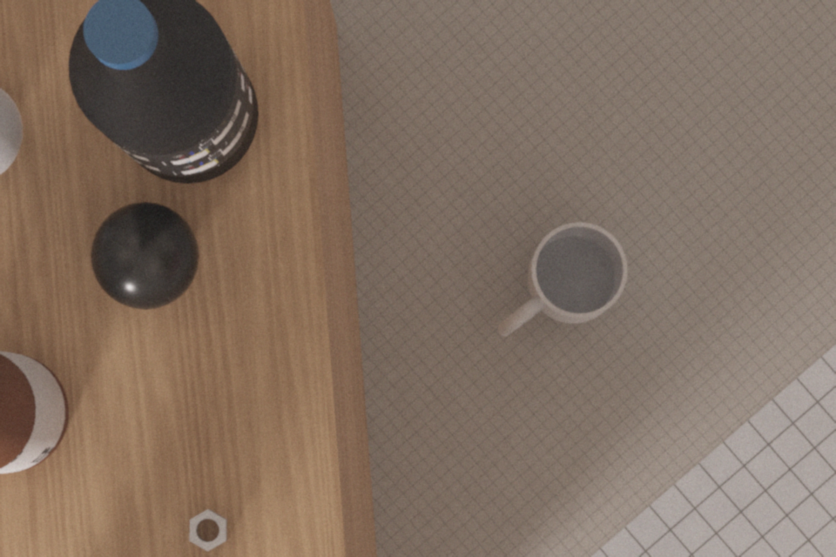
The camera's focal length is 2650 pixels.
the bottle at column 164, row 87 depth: 1.2 metres
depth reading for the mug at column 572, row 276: 2.0 metres
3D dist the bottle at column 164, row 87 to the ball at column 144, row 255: 0.2 metres
